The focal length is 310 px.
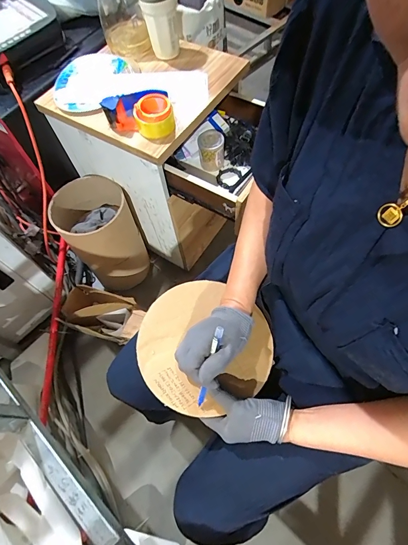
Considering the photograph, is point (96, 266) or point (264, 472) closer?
point (264, 472)

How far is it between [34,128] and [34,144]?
4.4 cm

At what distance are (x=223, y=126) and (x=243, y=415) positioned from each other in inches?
30.02

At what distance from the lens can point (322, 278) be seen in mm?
299

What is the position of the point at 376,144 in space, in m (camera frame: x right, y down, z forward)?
(0.124, -0.092, 0.226)

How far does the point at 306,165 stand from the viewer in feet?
0.949

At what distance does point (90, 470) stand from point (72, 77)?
105.9 centimetres

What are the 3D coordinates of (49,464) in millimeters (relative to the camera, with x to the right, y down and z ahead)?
(-311, 387, 635)

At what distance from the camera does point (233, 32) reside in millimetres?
1876

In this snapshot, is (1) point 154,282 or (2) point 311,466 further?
(1) point 154,282

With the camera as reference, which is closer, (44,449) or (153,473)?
(44,449)

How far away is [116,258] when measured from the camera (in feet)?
3.211

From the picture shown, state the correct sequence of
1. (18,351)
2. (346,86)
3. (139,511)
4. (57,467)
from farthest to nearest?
(18,351) → (139,511) → (57,467) → (346,86)

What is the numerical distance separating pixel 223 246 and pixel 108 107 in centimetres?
67.2

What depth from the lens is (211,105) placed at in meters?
0.773

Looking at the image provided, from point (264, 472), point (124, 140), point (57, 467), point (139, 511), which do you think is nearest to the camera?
point (264, 472)

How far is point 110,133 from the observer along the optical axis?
736mm

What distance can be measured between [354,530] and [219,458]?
0.638 metres

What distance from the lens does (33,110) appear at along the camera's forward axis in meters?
0.820

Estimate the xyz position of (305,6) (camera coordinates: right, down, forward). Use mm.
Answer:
(80, -210, 248)

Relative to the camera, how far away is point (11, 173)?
134.2 cm

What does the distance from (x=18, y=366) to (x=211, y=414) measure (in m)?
0.847

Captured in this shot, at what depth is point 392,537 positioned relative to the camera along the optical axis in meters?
0.799
